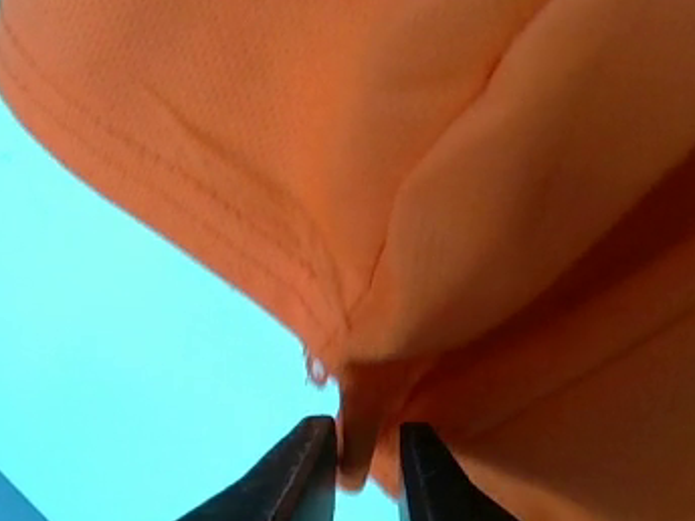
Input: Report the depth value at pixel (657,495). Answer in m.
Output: 0.133 m
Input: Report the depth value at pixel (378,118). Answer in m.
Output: 0.128 m
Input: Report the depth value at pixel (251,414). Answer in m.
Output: 0.209 m
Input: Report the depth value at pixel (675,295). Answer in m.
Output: 0.116 m
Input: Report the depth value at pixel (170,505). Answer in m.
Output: 0.269 m
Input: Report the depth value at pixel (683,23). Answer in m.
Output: 0.095 m
